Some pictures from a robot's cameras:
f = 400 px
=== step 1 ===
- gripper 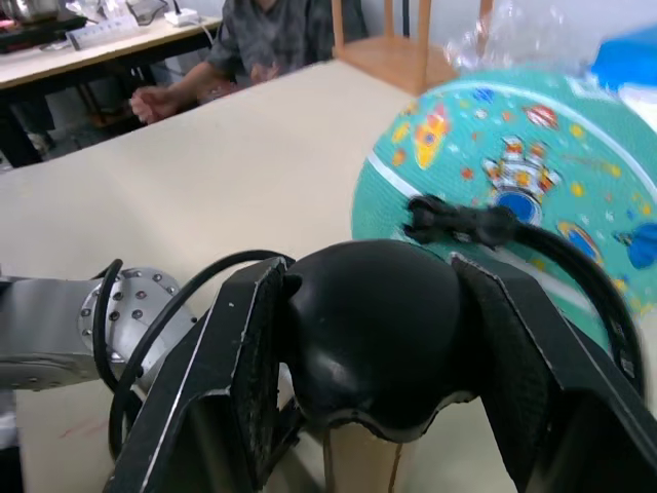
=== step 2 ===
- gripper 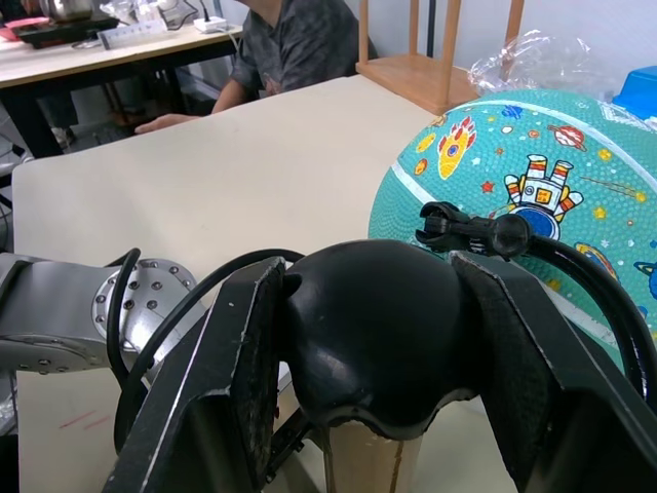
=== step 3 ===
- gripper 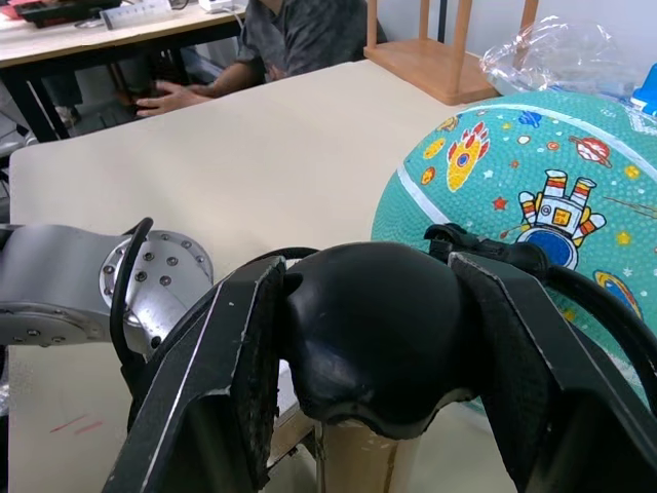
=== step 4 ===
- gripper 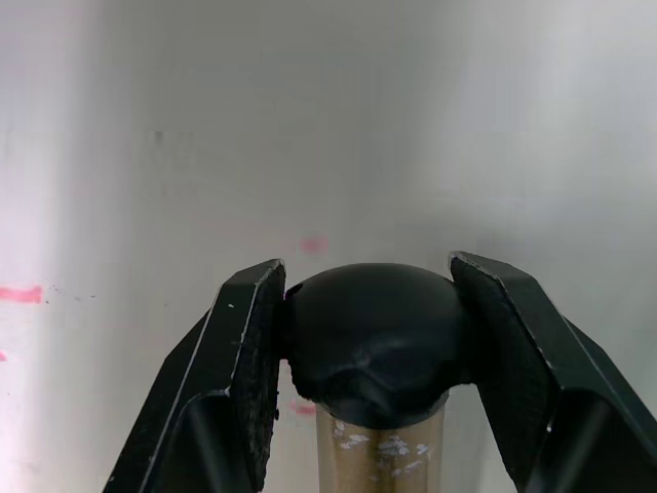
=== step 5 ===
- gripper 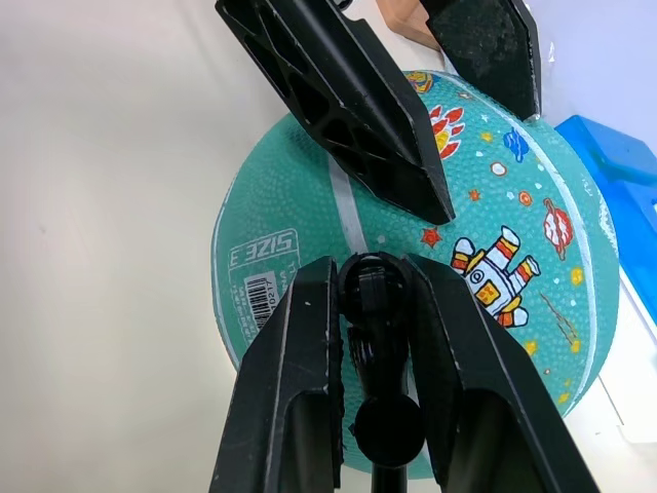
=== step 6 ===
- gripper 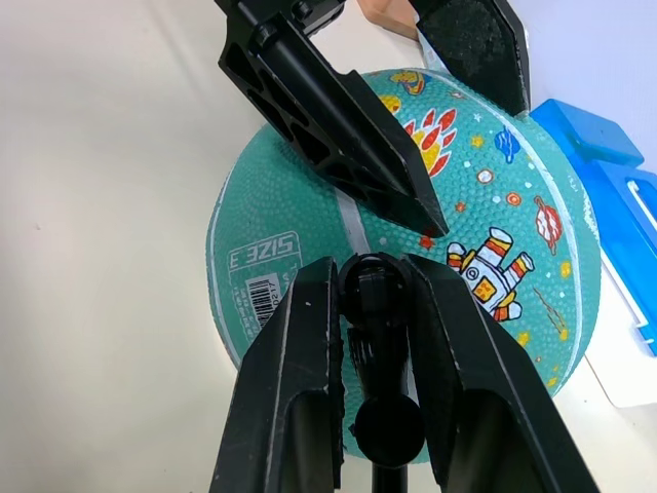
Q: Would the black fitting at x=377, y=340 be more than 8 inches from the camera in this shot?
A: No
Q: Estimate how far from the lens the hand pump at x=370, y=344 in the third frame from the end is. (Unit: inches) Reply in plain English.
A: It's about 3 inches away.
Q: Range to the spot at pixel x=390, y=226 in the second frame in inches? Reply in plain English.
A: It's roughly 8 inches from the lens.
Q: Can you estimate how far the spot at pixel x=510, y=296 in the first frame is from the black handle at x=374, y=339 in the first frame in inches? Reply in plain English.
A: Estimated: 1 inch.
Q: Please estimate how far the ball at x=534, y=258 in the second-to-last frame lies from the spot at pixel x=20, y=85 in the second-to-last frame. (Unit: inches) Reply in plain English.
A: Roughly 12 inches.
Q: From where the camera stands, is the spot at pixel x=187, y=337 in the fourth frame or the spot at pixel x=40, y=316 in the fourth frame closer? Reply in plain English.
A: The spot at pixel x=187, y=337 in the fourth frame.
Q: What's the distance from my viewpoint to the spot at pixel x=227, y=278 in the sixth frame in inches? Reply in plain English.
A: 5 inches from the camera.
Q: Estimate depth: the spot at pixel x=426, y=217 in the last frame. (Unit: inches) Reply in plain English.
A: The spot at pixel x=426, y=217 in the last frame sits about 4 inches away.
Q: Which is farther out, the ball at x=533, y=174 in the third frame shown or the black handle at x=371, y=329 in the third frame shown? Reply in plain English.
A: The ball, it's more distant.
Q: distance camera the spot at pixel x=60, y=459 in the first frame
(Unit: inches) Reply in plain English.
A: 10 inches.
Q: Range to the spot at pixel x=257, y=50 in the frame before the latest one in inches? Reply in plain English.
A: Approximately 5 inches.
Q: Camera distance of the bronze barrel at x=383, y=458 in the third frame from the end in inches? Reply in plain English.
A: Depth: 3 inches.
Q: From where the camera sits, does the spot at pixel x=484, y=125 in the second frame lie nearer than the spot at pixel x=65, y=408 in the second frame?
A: Yes
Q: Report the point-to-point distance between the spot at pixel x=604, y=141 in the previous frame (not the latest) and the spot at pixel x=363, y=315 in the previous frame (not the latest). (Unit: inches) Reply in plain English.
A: It comes to 21 inches.
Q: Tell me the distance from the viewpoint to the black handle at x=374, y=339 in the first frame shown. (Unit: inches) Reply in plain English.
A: Its depth is about 3 inches.
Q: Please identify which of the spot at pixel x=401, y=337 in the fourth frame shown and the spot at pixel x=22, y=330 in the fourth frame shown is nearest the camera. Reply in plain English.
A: The spot at pixel x=401, y=337 in the fourth frame shown is closer.
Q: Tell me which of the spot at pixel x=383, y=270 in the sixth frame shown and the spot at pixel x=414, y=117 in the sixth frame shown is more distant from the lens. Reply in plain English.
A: The spot at pixel x=414, y=117 in the sixth frame shown is farther.
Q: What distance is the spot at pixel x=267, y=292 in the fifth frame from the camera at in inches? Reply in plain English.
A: Looks like 5 inches.
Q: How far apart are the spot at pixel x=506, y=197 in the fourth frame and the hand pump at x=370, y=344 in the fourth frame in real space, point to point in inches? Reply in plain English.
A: Close to 3 inches.
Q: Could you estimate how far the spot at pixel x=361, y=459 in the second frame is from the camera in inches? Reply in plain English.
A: The spot at pixel x=361, y=459 in the second frame sits about 3 inches away.
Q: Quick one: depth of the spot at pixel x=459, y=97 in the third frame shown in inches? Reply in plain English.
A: The depth is 24 inches.
